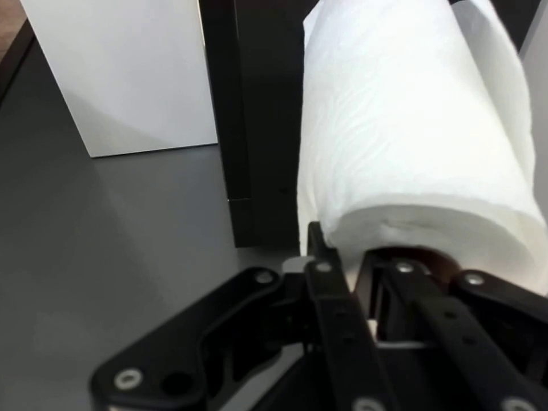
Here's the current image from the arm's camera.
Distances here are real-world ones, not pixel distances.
<question>What's the as-the-crow-flies distance from the spot at [476, 353] to the spot at [1, 277]?</question>
<answer>~69.8 cm</answer>
<question>What's the as-the-crow-flies distance from the spot at [509, 289] to the spot at [83, 300]?</question>
<answer>~58.4 cm</answer>
<question>What's the as-the-crow-flies distance from the spot at [422, 385] to the spot at [347, 44]?</question>
<answer>~13.2 cm</answer>
<question>How far is the spot at [49, 121] from me, looking through this camera?</question>
<answer>~89.3 cm</answer>
<question>The spot at [476, 353] and the spot at [509, 289]: how much farther off is the second one?</question>
<answer>~3.2 cm</answer>
<question>The spot at [422, 385] vs the spot at [83, 300]: is the first one nearer the camera? Return a boolean.</question>
<answer>true</answer>
<question>camera to the spot at [347, 44] distance pls</question>
<answer>~17.0 cm</answer>
